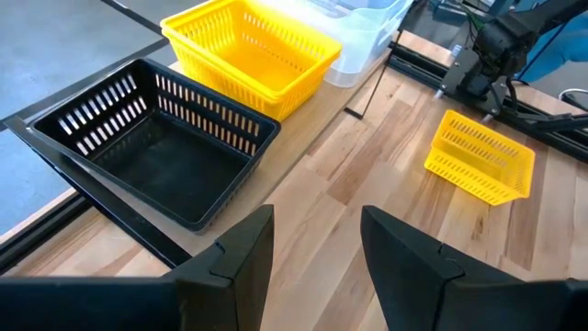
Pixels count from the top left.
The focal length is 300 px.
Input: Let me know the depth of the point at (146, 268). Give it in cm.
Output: It's about 36.0 centimetres away.
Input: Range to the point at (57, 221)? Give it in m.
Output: The point at (57, 221) sits about 0.363 metres away.
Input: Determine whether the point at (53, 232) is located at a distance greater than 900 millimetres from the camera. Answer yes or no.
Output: No
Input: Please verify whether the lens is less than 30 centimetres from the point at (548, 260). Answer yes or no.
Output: No
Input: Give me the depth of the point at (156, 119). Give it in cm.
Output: Estimated at 31.4 centimetres.
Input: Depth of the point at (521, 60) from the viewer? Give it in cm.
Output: Estimated at 52.0 centimetres.
